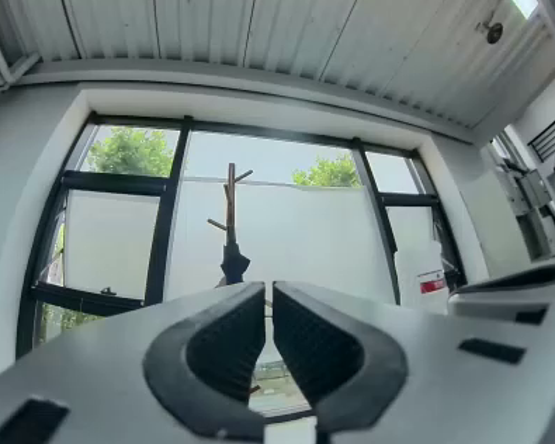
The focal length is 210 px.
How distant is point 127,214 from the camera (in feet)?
4.441

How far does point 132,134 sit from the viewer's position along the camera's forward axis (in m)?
1.535

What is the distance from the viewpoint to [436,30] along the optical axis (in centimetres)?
110.4

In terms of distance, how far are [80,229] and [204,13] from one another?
185.0 centimetres

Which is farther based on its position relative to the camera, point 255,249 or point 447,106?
point 447,106

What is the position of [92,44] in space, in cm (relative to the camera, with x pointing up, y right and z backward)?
(139.1, -156.2, -97.4)

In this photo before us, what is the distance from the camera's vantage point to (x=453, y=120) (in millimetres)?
2140

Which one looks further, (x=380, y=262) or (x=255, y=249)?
(x=380, y=262)

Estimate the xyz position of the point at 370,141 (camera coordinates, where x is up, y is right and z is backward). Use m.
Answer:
(0.834, 1.017, -2.074)

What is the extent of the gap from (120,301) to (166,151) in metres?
1.199

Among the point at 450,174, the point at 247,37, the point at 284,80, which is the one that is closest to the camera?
the point at 247,37

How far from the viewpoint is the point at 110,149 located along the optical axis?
1.440 m

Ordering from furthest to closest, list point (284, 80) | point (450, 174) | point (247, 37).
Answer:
point (450, 174), point (284, 80), point (247, 37)

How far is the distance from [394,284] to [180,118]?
2.247m

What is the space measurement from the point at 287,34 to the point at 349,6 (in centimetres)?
52.3

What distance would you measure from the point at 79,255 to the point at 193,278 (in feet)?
2.881

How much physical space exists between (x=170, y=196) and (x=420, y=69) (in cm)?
249.2

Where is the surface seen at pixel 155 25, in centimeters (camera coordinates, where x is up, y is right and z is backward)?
(142.4, -92.2, -99.6)

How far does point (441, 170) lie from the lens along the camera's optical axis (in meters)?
1.925

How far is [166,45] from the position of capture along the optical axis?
3.836 ft

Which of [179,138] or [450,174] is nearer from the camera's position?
[179,138]

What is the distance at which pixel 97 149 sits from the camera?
4.611 feet

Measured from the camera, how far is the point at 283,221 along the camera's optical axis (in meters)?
1.601
